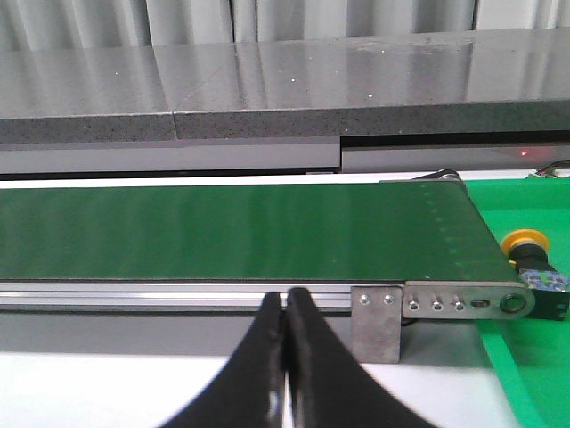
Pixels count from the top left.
**Question:** Please identify which of the button at (533, 259) and the spot at pixel (500, 228) is nearest the camera.
(A) the spot at pixel (500, 228) (B) the button at (533, 259)
**Answer:** (B)

**Question:** Please identify which of the spot at pixel (92, 333) and the spot at pixel (138, 280) is nearest the camera.
(A) the spot at pixel (138, 280) (B) the spot at pixel (92, 333)
**Answer:** (A)

**Question:** Please identify which of the spot at pixel (456, 235) and the spot at pixel (463, 294) is nearest the camera.
(A) the spot at pixel (463, 294) (B) the spot at pixel (456, 235)
**Answer:** (A)

**Question:** Please identify which of the spot at pixel (554, 164) and the spot at pixel (490, 415) is nearest the camera.
(A) the spot at pixel (490, 415) (B) the spot at pixel (554, 164)
**Answer:** (A)

**Question:** What is the true 3D distance from the button at (533, 259) to the spot at pixel (554, 164)?
(A) 39 cm (B) 28 cm
**Answer:** (B)

**Question:** Calculate the distance from the spot at pixel (463, 294) to the spot at pixel (138, 280).
(A) 39 cm (B) 22 cm (C) 12 cm (D) 70 cm
**Answer:** (B)

**Question:** Please determine how far apart the spot at pixel (92, 333) and the spot at pixel (490, 415) are.
(A) 60 cm (B) 117 cm (C) 31 cm
**Answer:** (C)

